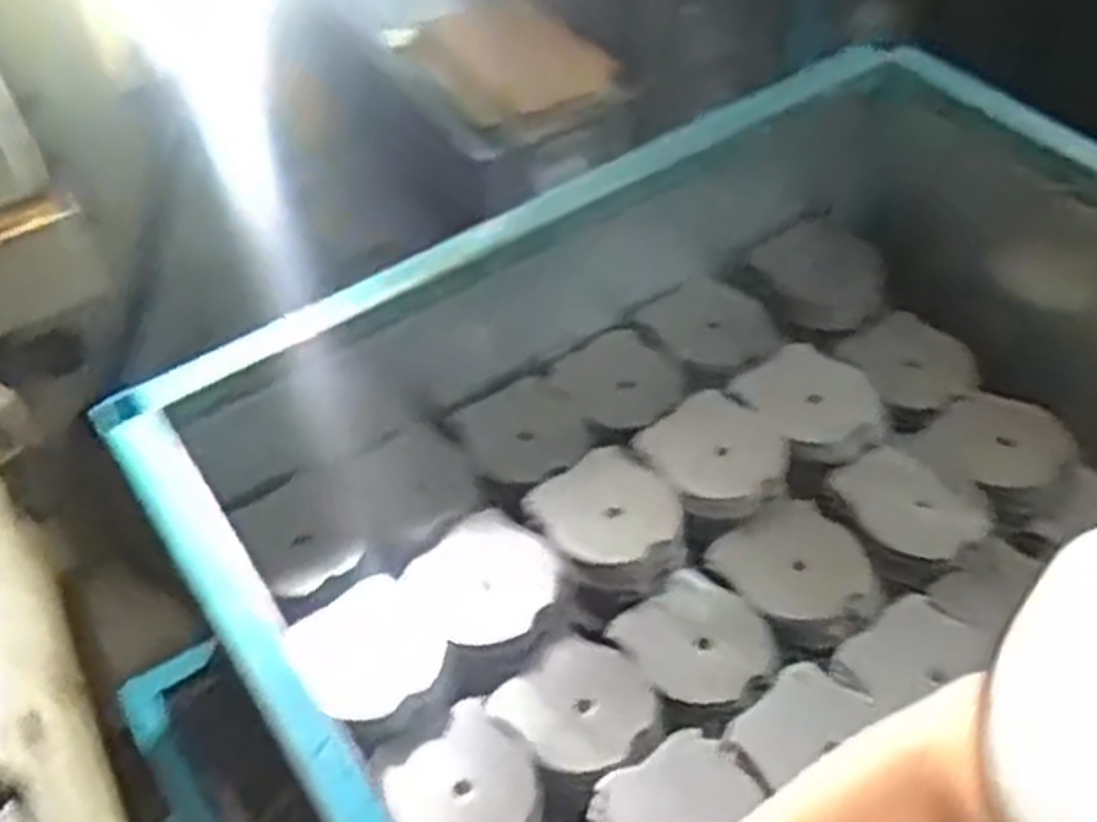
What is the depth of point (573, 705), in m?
1.069
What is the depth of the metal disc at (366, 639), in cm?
113.1
